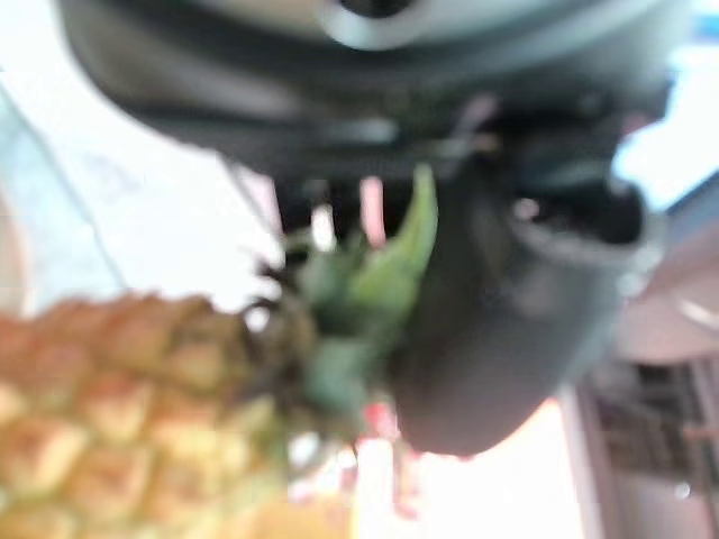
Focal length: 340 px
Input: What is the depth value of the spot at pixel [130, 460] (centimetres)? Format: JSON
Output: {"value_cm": 6.7}
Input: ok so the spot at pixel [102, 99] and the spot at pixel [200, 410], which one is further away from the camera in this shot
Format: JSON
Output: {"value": "spot at pixel [200, 410]"}
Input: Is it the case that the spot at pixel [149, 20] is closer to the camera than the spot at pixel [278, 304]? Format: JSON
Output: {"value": true}
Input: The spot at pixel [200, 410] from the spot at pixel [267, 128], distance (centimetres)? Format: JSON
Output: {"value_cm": 6.0}
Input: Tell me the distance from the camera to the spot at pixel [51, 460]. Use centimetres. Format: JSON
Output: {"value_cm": 6.1}
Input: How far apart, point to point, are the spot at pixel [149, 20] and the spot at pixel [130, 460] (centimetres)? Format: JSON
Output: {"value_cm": 7.5}
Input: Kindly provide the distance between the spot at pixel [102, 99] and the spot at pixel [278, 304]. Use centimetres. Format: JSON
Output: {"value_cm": 5.5}
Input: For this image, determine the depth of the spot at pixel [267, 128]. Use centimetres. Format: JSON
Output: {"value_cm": 5.3}
